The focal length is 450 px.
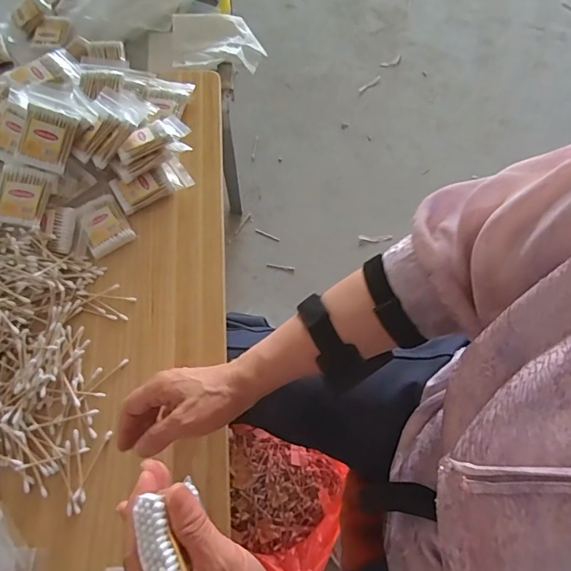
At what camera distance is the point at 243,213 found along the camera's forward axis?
1.159 metres

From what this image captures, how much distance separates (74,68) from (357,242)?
28.40 inches

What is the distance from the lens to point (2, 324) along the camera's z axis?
50.6cm

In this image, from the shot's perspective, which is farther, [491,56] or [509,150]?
[491,56]

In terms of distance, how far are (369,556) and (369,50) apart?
1.283 m

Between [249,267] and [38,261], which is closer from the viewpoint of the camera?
[38,261]

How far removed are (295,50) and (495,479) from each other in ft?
4.409

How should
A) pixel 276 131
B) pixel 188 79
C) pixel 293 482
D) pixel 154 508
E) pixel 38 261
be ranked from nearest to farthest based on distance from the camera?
pixel 154 508
pixel 38 261
pixel 188 79
pixel 293 482
pixel 276 131

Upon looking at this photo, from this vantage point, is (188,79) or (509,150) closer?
(188,79)

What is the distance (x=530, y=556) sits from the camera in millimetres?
197

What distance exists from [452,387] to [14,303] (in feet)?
1.552

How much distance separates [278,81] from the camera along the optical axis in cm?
128.1

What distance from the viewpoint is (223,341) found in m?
0.542

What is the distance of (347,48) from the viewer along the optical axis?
1.306 meters

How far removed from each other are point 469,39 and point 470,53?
2.09 inches

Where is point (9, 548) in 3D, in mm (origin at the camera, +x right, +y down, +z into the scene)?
(-275, 262, 454)

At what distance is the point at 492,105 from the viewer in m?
1.243

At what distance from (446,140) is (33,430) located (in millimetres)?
1153

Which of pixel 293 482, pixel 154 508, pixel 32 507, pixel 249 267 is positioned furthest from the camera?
pixel 249 267

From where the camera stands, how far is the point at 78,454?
1.591ft

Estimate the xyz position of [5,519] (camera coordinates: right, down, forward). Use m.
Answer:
(-0.284, 0.237, 0.461)

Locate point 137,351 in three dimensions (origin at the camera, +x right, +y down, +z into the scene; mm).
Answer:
(-174, 77, 528)

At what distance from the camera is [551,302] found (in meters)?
0.229
